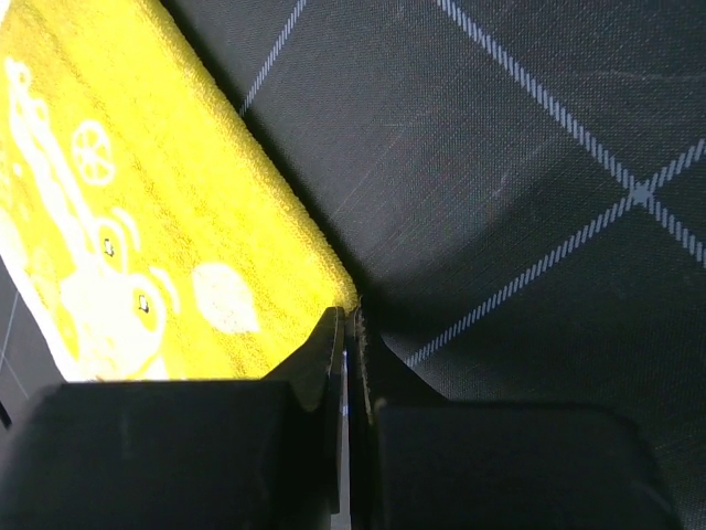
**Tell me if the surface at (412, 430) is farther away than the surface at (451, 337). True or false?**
False

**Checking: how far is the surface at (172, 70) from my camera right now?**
~6.3 inches

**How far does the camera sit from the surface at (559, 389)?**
~4.7 inches

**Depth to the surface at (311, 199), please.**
~5.9 inches

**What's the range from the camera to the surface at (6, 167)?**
~10.5 inches

